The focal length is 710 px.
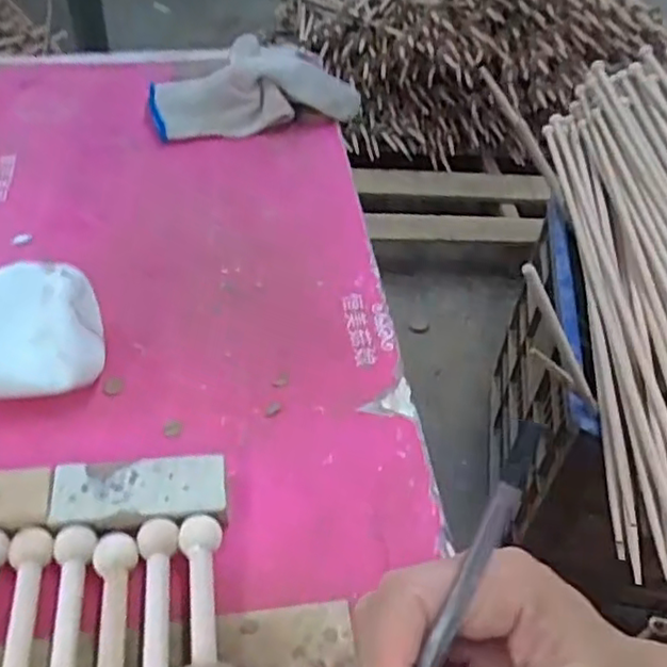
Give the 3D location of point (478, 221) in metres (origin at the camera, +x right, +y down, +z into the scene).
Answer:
(0.282, -0.218, 1.374)

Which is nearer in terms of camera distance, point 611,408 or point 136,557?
point 136,557

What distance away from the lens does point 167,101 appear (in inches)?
22.41

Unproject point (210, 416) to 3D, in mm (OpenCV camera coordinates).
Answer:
(-68, 45, 390)

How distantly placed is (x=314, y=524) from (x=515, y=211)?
3.988 ft

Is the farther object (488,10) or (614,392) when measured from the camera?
(488,10)

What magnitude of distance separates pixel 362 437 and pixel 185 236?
0.20 metres

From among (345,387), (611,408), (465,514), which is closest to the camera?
(345,387)

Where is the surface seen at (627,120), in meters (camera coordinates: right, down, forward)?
(0.386, -0.279, 0.933)

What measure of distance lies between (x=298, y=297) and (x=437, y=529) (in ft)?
0.57

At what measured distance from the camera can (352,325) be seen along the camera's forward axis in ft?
1.44

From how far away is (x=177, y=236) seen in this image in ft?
1.61

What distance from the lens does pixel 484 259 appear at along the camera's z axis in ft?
4.63

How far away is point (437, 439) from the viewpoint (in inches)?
45.24

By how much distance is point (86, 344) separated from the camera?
1.247 feet

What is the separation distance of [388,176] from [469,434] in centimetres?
56.1

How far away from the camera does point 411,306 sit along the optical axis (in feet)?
4.44

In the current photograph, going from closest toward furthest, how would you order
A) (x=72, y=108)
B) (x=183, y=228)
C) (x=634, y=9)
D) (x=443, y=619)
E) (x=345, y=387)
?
(x=443, y=619)
(x=345, y=387)
(x=183, y=228)
(x=72, y=108)
(x=634, y=9)

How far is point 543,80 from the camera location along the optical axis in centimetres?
144.8

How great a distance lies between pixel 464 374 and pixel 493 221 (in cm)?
31.9

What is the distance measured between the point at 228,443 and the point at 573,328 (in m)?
0.55

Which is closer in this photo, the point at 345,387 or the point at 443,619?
the point at 443,619

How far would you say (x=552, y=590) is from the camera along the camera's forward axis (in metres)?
0.27
